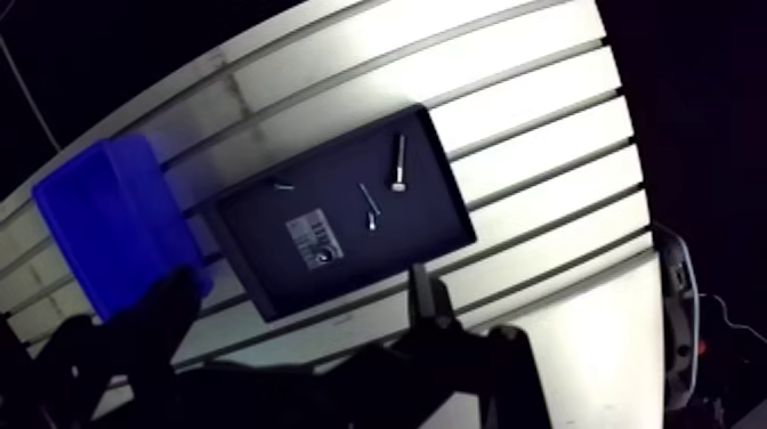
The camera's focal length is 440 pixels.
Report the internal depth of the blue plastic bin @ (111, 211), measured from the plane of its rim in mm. 73
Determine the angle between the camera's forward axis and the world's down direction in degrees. 19
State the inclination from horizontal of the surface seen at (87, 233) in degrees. 88
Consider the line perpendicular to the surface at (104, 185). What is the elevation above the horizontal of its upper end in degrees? 88
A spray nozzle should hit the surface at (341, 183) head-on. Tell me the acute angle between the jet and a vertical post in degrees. 1
